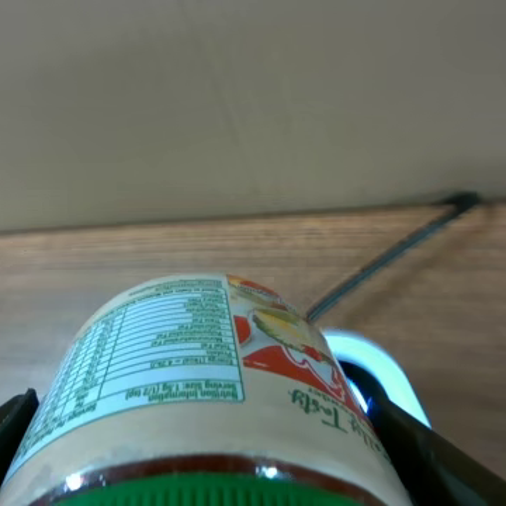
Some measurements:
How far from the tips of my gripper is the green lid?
around 40 mm
